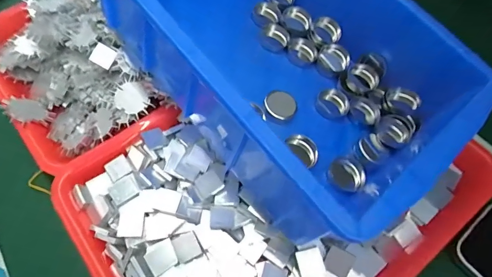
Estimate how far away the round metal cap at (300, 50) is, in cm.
33.5
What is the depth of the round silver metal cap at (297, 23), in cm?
34.5
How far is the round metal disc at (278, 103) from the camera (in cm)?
29.5
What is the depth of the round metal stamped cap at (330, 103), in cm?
31.2
